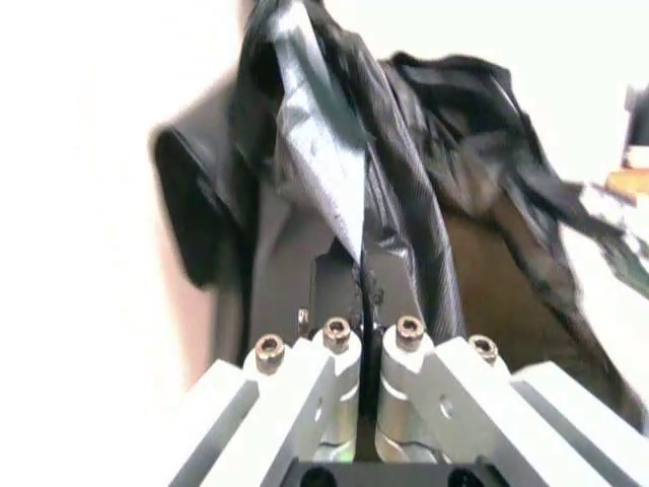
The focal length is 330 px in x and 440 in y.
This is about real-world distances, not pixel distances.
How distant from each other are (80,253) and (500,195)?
0.285m

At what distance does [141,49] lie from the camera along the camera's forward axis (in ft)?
0.762

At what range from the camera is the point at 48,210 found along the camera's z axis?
0.683ft

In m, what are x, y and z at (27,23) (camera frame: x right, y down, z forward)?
(-0.176, -0.099, 0.192)

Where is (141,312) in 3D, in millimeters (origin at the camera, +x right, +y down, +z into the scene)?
(-142, 39, 253)

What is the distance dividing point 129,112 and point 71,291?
10.1cm

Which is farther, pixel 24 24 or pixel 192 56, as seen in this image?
pixel 192 56

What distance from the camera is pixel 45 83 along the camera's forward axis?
200 mm

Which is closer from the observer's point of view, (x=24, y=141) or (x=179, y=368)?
(x=24, y=141)

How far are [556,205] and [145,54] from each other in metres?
0.287

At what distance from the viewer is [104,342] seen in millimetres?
239

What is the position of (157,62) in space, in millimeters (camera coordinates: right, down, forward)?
(-123, -101, 240)

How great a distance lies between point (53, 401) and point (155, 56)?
0.195 metres

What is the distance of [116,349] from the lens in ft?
0.801

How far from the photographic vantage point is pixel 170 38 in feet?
0.800

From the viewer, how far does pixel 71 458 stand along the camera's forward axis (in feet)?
0.763

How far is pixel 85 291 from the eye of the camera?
22.7cm

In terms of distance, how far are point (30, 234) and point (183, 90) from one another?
124 millimetres

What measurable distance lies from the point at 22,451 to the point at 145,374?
0.076 metres

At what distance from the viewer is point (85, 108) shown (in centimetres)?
21.4
